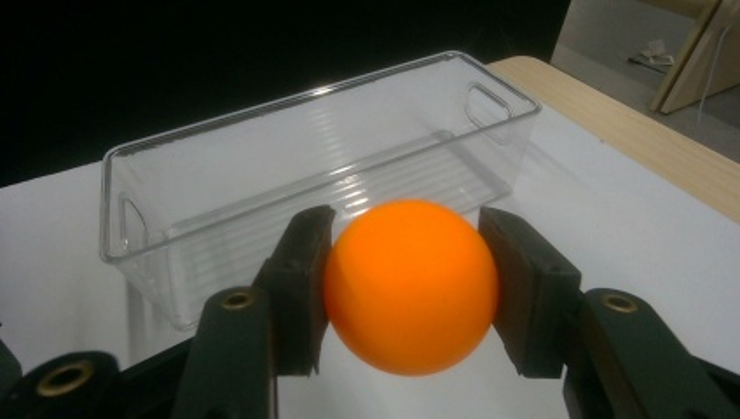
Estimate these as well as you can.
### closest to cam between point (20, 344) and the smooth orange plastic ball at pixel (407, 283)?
The smooth orange plastic ball at pixel (407, 283).

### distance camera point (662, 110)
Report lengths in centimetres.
146.0 cm.

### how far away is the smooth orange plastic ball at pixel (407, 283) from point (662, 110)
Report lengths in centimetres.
183.9 cm.

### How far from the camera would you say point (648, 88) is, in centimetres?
161.4 cm.

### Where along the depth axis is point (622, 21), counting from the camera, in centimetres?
206.6 cm.

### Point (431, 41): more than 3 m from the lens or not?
No.

